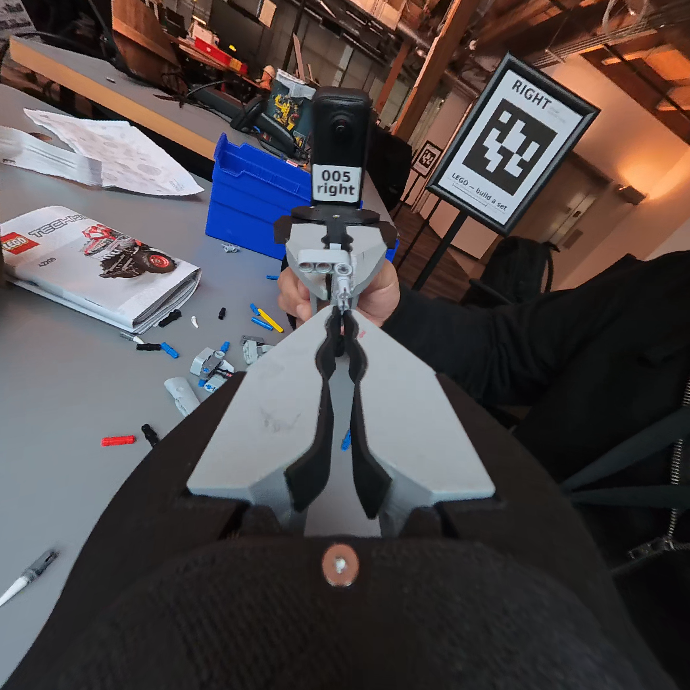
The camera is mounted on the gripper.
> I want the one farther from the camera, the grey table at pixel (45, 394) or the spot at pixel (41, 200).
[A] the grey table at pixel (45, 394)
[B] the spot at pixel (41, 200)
[B]
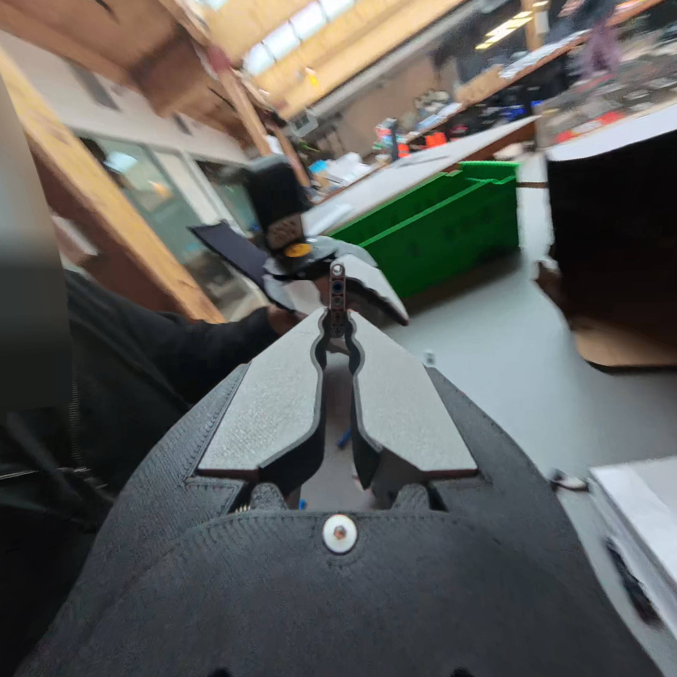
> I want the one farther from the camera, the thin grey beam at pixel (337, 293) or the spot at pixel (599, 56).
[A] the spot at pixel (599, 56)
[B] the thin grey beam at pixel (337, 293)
[A]
